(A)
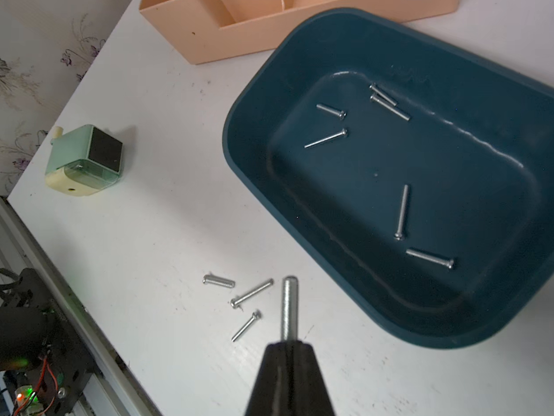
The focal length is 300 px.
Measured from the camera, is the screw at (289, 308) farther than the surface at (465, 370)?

No.

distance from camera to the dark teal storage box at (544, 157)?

20.1 centimeters.

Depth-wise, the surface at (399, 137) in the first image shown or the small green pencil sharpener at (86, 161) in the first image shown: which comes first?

The surface at (399, 137) in the first image shown.

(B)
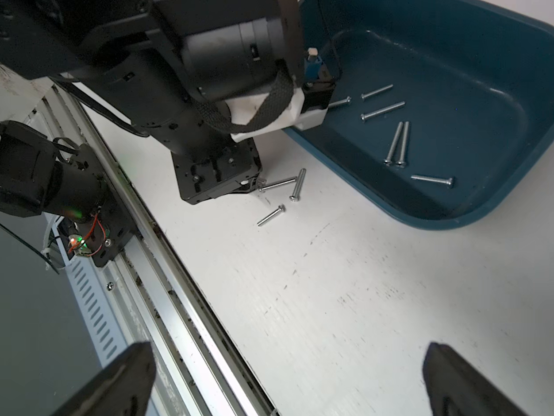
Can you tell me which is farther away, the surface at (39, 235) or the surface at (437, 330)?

The surface at (39, 235).

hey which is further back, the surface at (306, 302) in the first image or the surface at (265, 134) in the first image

The surface at (265, 134) in the first image.

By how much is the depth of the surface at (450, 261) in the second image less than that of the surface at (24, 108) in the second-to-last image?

28.8 centimeters.

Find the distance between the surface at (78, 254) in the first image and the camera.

40.1 centimeters.

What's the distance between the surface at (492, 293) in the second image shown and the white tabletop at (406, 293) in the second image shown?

6.1 centimeters.

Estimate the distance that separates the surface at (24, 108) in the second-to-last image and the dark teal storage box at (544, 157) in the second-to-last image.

73.3 centimeters.

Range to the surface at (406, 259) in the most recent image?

25.9 centimeters.

